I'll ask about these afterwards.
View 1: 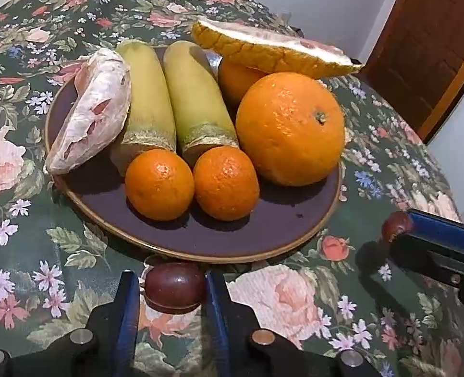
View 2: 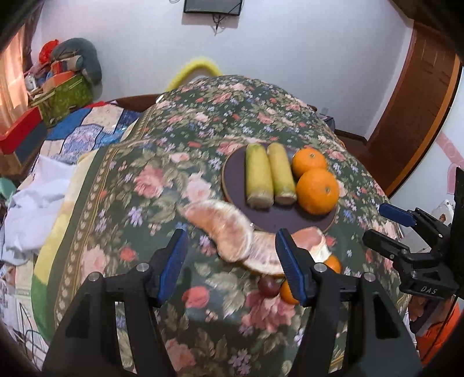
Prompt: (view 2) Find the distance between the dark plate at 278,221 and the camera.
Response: Its depth is about 240 millimeters.

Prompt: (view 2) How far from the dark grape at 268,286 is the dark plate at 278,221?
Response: It comes to 99 millimeters.

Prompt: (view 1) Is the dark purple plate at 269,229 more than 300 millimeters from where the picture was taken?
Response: No.

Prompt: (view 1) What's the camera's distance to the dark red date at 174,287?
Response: Roughly 114 millimeters.

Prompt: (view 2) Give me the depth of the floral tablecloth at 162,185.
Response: I'd say 236 millimeters.

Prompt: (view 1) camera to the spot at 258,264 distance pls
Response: 146 millimeters or so.

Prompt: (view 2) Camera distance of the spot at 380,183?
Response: Depth: 1453 millimeters.

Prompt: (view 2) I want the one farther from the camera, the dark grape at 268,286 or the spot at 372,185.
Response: The spot at 372,185 sits farther back.

